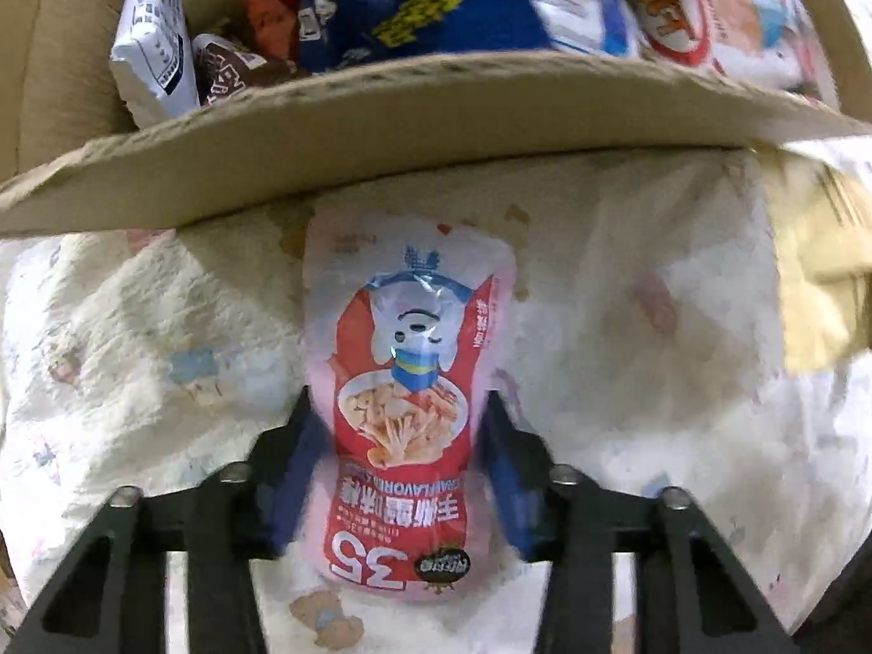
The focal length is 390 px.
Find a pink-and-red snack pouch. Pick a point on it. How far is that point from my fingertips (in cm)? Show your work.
Where the fingertips would meet: pixel (398, 402), depth ≈ 13.1 cm
Pink-and-red snack pouch: pixel (404, 298), depth ≈ 10.2 cm
Forward = object depth − fingertip depth = 10.2 − 13.1 = -2.9 cm
Right of the fingertips ≈ 0.2 cm
Down from the fingertips ≈ -3.5 cm
Straight-line distance = √(forward² + right² + down²) = √((-2.9)² + 0.2² + (-3.5)²) = 4.5 cm
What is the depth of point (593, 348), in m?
0.110
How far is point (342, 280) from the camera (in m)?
0.107
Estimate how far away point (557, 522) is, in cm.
6.4
